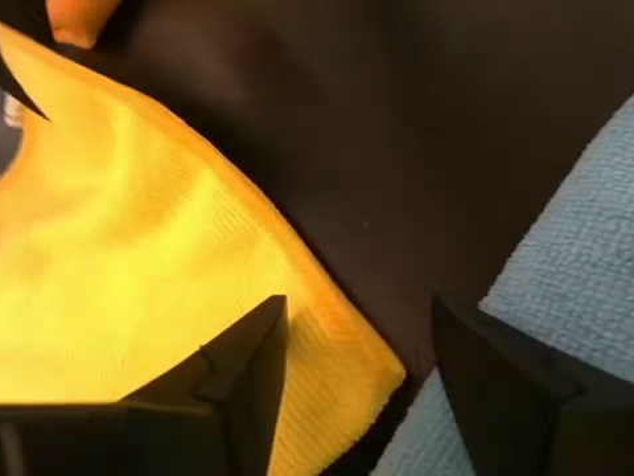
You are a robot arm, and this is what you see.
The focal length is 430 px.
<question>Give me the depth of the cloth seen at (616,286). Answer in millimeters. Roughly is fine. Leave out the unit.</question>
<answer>82</answer>
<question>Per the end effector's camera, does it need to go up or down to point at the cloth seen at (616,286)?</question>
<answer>up</answer>
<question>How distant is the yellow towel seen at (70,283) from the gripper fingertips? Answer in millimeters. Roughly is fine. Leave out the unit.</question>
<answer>112</answer>
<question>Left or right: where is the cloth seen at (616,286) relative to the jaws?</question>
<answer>right</answer>
